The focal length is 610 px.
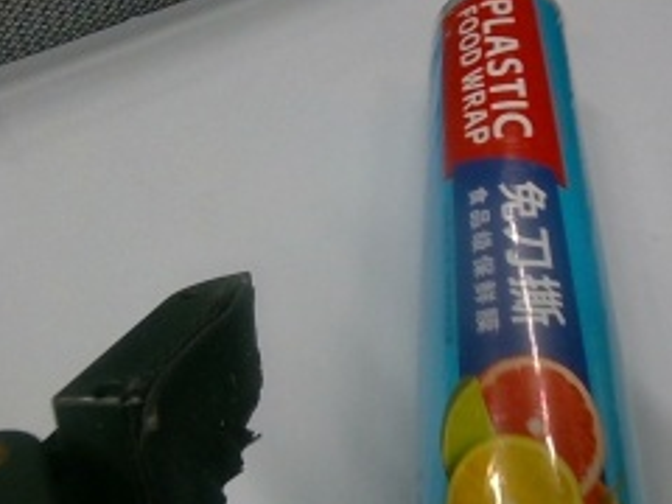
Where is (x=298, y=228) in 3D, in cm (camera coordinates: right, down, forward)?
(-1.4, -0.9, 25.1)

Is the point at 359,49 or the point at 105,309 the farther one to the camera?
the point at 359,49

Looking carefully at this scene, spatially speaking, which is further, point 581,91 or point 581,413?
point 581,91

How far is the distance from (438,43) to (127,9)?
0.17 metres

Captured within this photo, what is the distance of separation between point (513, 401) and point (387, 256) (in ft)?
0.35

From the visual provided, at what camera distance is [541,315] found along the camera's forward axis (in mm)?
152

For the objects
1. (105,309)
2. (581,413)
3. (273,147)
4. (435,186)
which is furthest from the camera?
(273,147)

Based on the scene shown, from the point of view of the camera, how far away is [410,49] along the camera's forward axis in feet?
1.04

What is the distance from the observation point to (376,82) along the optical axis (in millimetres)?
302

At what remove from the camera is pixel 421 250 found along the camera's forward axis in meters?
0.24

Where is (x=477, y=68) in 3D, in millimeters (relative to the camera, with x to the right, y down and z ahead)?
(51, -66, 218)

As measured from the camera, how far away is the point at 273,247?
0.24 m

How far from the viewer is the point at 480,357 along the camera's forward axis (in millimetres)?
150

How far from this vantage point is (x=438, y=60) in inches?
9.51

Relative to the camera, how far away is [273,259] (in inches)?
9.52

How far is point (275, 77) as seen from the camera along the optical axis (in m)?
0.31

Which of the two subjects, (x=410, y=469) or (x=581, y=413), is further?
(x=410, y=469)

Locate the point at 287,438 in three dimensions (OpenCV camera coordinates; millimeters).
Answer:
(-15, 60, 198)

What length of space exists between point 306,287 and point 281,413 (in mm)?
50

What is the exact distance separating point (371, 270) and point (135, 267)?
8.8cm

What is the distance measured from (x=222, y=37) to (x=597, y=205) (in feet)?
0.68

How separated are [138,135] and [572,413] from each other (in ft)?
0.74

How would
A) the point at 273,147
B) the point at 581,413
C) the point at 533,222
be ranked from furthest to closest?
the point at 273,147, the point at 533,222, the point at 581,413
